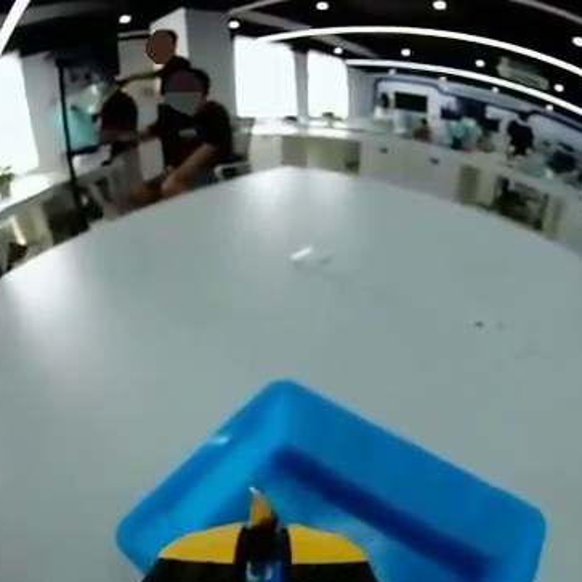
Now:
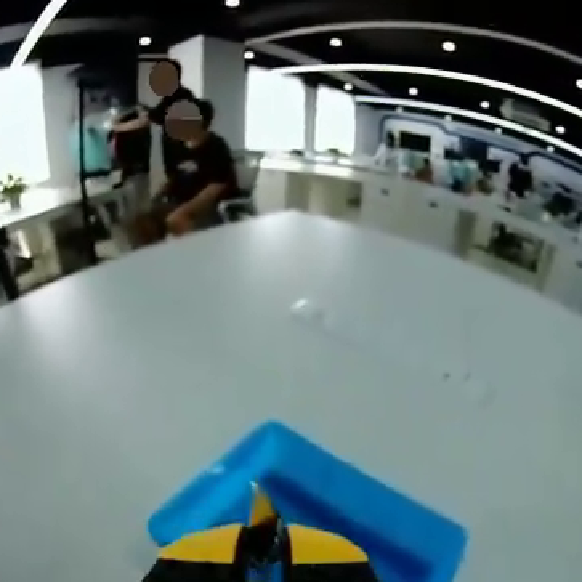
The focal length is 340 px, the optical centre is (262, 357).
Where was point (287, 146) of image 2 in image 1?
[280, 113]
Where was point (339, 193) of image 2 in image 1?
[336, 155]
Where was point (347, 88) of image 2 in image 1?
[337, 53]
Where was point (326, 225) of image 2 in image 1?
[326, 177]
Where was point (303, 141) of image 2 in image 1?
[296, 108]
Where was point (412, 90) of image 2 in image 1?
[405, 51]
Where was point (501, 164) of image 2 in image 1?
[499, 123]
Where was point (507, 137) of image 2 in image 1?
[504, 96]
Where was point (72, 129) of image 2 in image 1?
[55, 110]
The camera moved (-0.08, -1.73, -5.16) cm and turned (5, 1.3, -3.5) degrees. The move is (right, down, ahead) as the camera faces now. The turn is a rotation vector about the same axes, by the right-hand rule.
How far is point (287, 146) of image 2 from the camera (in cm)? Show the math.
Match in image 1: (280, 113)
Lens distortion: too large to triangulate
Depth by eye ≈ 430.6 cm
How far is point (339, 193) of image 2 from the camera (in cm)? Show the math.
Match in image 1: (336, 155)
Lens distortion: too large to triangulate
Depth by eye ≈ 289.2 cm
